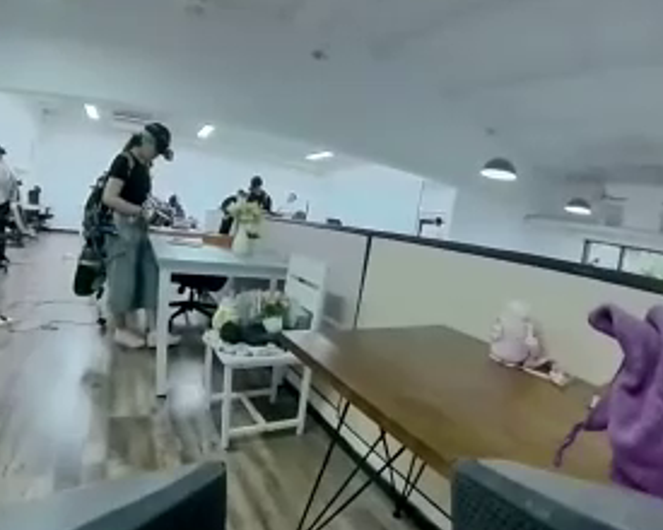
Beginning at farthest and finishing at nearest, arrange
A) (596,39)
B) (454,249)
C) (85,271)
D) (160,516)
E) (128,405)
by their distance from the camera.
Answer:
(596,39) > (85,271) > (128,405) > (454,249) > (160,516)

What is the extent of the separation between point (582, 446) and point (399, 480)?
2.950 ft

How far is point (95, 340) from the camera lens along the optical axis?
90.78 inches

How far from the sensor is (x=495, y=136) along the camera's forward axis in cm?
547.2

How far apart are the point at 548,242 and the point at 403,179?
286.5 cm

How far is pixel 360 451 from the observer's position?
1398 mm

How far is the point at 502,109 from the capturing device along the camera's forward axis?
15.954ft

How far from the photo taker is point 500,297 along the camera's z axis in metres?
1.020

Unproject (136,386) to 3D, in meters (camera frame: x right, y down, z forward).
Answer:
(-1.098, 0.670, 1.826)

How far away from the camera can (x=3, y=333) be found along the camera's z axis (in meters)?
2.068

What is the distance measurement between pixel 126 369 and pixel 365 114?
4.236 m

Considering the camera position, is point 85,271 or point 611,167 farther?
point 611,167

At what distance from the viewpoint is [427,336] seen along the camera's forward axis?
1.015m

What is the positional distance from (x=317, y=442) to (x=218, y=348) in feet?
2.097

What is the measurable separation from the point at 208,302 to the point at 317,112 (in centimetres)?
288.8

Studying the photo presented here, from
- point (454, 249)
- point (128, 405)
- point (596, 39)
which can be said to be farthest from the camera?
point (596, 39)

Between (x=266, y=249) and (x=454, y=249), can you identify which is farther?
(x=266, y=249)

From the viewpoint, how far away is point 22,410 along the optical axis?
4.432 feet

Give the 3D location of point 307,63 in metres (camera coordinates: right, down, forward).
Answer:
(-0.309, -2.547, 4.290)

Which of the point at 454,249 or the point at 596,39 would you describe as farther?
the point at 596,39

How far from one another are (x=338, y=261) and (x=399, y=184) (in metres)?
4.375

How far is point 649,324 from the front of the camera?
21.7 cm

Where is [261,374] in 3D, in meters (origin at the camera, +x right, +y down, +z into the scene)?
(-0.415, 0.645, 2.055)
